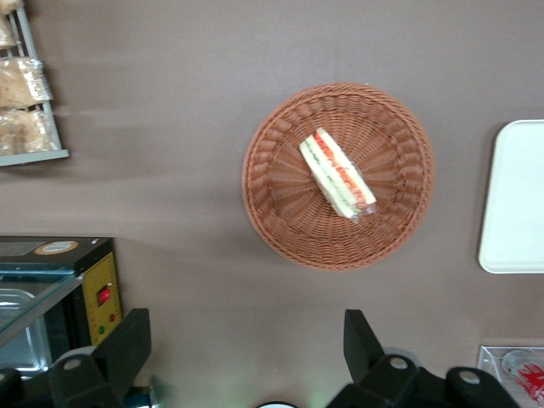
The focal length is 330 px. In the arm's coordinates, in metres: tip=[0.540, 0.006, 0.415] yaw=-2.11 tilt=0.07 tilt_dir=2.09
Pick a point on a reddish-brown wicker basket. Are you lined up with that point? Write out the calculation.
Reddish-brown wicker basket: pixel (378, 133)
Going straight down, the gripper lands at: (273, 186)
Error right in the image: about 0.170 m
Error up in the image: about 0.086 m
Image right, in the arm's axes = (cos(yaw), sin(yaw)) = (cos(-2.11), sin(-2.11)) = (-0.513, -0.858)
Image up, in the arm's axes = (-sin(yaw), cos(yaw)) = (0.858, -0.513)
Move = error right * image right + error up * image up = 0.170 * (-0.513, -0.858) + 0.086 * (0.858, -0.513) = (-0.013, -0.190) m
New position = tip + move = (0.540, 0.006) + (-0.013, -0.190) = (0.527, -0.184) m
Distance to move = sqrt((-0.013)^2 + (-0.190)^2) = 0.190 m
Lined up (within 0.02 m)? 0.190 >= 0.02, so no
